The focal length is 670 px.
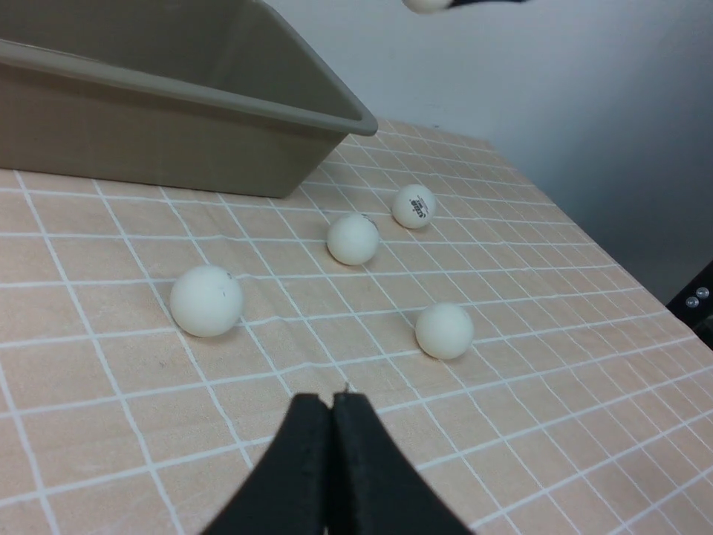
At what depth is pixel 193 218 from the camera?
447 millimetres

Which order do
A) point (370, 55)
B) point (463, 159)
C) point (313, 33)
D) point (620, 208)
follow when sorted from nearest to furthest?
point (313, 33), point (370, 55), point (463, 159), point (620, 208)

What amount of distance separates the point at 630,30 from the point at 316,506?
100.7 centimetres

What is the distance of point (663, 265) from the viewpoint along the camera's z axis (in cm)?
132.5

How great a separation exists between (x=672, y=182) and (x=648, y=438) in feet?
3.023

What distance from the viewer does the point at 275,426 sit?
340 mm

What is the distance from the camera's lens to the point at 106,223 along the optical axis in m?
0.395

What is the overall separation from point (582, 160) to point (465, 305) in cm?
66.6

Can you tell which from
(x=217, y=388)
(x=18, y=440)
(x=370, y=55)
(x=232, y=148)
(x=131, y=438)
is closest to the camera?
(x=18, y=440)

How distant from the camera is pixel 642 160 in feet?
4.024

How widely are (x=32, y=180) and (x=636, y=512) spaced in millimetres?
435

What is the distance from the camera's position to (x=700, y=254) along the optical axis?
125.9 centimetres

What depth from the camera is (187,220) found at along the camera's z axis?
1.451ft

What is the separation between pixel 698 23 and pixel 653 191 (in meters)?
0.384

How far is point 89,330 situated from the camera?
0.325m

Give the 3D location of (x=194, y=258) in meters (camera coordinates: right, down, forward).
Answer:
(-0.101, -0.006, 0.414)

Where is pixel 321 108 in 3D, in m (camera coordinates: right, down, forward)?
(-0.029, -0.129, 0.546)

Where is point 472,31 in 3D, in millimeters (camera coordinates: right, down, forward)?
(134, -275, 797)

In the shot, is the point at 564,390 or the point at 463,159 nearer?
the point at 564,390

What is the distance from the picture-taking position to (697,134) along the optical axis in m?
1.257

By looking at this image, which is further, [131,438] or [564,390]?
[564,390]

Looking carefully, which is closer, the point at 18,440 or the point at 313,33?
the point at 18,440

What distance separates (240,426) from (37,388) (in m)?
0.096
